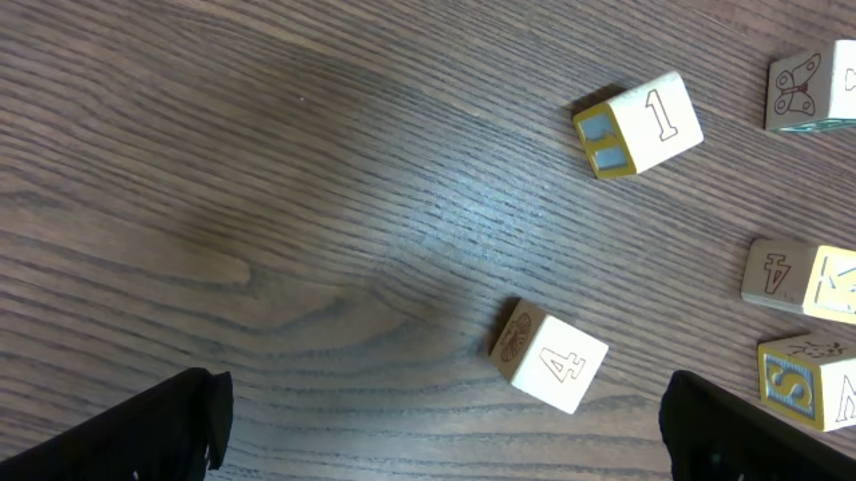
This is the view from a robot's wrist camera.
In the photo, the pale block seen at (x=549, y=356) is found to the right of the gripper.
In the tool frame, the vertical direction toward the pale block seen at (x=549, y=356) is down.
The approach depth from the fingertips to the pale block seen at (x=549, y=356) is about 6 centimetres.
